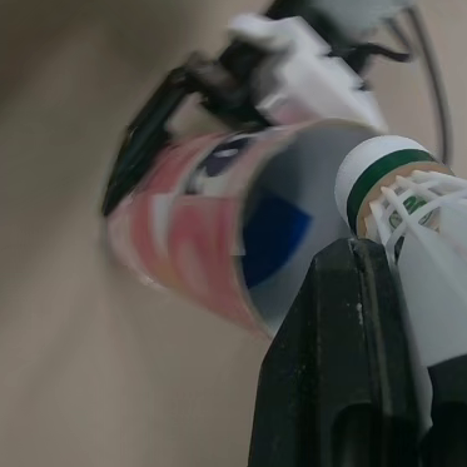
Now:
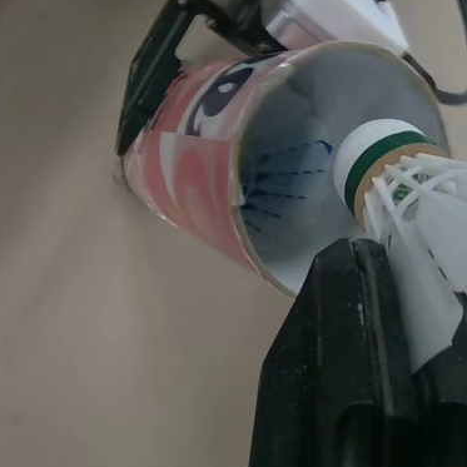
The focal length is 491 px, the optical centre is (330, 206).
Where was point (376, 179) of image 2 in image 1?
moved
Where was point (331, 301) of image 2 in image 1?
on the gripper
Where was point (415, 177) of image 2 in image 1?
moved
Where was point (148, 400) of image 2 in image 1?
out of view
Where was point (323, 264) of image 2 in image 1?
on the gripper
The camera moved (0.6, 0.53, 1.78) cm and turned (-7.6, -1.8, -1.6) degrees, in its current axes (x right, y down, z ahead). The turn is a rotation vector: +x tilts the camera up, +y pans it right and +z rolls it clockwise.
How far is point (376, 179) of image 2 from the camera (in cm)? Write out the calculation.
Same point in image 1: it moved, so can't triangulate
Depth by eye ≈ 9.5 cm
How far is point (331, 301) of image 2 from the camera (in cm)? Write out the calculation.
Same point in image 1: it moves with the camera, so can't triangulate
Depth by eye ≈ 6.7 cm
